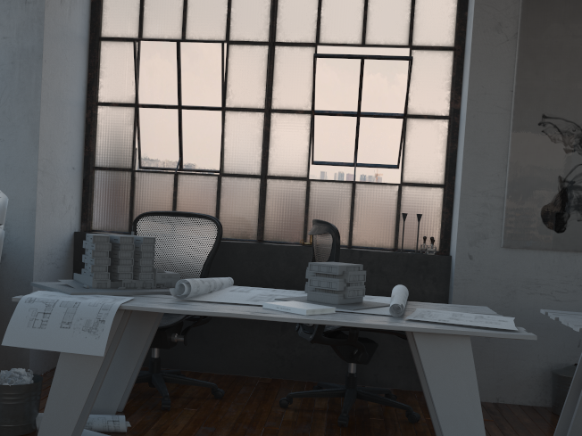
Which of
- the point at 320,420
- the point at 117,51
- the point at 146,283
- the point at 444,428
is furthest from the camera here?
the point at 117,51

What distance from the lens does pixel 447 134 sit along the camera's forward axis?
5.35 m

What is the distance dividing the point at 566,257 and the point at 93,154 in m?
3.19

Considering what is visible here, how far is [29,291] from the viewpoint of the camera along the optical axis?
15.4 ft

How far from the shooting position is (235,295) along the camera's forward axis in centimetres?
372

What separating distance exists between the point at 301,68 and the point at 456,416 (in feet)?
9.89

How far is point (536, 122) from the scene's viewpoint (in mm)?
4983

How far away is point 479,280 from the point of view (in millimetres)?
5022

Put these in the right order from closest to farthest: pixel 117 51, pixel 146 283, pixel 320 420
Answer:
1. pixel 146 283
2. pixel 320 420
3. pixel 117 51

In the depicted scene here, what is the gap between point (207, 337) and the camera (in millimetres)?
5300

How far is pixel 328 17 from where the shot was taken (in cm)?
541

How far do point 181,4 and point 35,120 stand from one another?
1.42m

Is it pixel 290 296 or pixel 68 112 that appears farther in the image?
pixel 68 112

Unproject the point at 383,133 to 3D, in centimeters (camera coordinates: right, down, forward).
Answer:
(63, -57, 549)

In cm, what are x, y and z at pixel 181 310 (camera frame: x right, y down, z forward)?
(-43, 37, 308)

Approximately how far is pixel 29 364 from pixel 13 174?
116 centimetres

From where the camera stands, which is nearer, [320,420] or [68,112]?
[320,420]

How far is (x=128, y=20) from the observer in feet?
18.1

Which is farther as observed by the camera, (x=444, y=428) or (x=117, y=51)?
(x=117, y=51)

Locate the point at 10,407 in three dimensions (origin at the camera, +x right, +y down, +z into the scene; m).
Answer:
(-1.28, 0.86, 3.50)

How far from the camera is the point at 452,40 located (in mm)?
5358

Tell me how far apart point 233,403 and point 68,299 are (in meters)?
1.63

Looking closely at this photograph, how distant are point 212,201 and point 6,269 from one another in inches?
58.2
